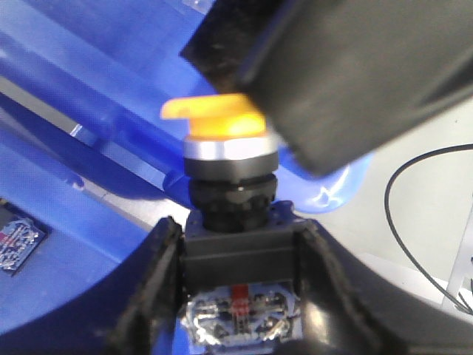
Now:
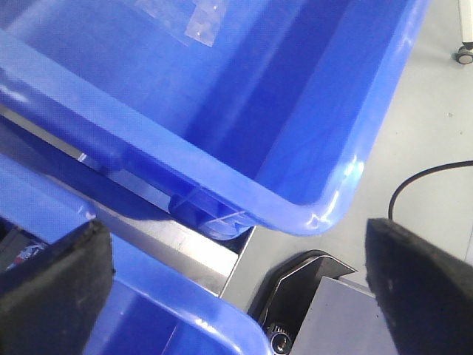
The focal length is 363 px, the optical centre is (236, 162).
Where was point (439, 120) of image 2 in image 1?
hidden
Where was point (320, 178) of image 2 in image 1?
hidden
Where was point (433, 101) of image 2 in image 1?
hidden
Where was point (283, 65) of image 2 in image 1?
hidden
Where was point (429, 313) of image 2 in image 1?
on the gripper
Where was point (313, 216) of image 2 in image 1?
[323, 191]
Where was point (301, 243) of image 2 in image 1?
hidden
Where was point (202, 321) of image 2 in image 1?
hidden
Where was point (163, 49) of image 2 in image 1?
[159, 17]
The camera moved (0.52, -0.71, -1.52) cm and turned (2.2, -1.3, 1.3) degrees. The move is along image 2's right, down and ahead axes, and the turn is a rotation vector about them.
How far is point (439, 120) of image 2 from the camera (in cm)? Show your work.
Match in image 1: hidden, so can't triangulate
Estimated depth ~ 122.2 cm
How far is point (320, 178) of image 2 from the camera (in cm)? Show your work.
Match in image 1: hidden, so can't triangulate
Estimated depth ~ 19.5 cm
